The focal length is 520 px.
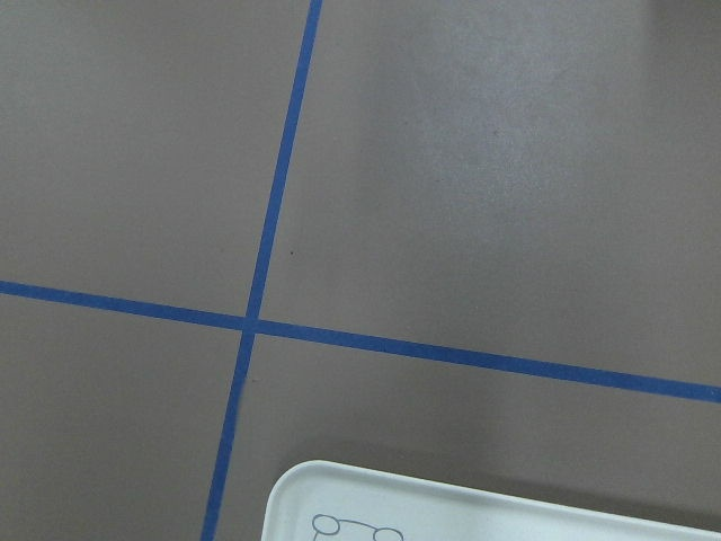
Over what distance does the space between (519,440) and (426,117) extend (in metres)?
0.238

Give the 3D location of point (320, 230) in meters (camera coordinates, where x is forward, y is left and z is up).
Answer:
(0.386, 0.030, 0.028)

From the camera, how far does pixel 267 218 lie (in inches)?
15.52

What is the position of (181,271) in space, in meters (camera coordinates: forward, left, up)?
(0.396, 0.136, -0.002)

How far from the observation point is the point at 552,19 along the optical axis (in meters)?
0.392

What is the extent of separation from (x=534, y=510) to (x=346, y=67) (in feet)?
1.127

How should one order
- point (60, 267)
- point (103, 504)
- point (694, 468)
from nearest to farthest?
1. point (694, 468)
2. point (103, 504)
3. point (60, 267)

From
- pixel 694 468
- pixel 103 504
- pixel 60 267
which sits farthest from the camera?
pixel 60 267

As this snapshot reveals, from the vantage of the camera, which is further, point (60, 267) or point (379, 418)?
point (60, 267)

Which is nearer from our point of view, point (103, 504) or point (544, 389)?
point (544, 389)

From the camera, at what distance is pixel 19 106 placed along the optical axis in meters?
0.447

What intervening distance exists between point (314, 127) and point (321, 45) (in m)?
0.071

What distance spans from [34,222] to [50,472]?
0.643 ft

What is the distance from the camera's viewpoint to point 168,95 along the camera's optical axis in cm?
42.8

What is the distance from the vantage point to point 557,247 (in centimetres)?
35.9

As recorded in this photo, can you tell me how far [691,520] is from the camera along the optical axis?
0.316 metres

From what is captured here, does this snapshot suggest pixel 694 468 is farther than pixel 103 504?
No

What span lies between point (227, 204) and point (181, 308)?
0.281ft

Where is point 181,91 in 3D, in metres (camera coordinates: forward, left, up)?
(0.426, 0.147, 0.145)

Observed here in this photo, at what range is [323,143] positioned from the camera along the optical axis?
0.399 m

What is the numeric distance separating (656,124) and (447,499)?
0.295 metres

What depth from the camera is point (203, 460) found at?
0.366 m

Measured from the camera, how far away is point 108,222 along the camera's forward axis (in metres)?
0.413
